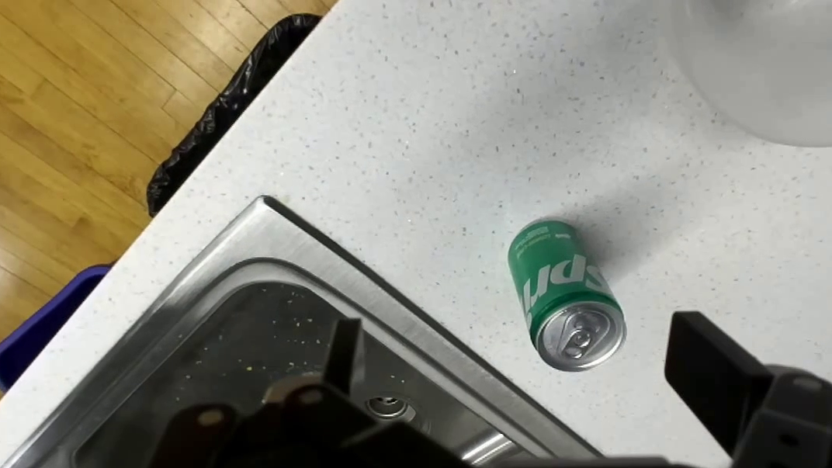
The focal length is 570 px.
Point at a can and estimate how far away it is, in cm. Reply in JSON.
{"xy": [575, 319], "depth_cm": 34.7}
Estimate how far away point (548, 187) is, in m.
0.400
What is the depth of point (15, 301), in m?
1.640
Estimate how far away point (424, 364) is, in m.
0.478
